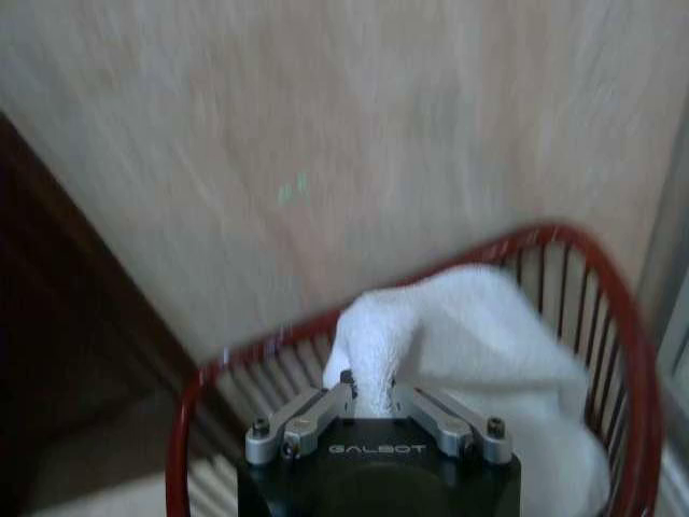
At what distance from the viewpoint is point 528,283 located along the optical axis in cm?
32.5
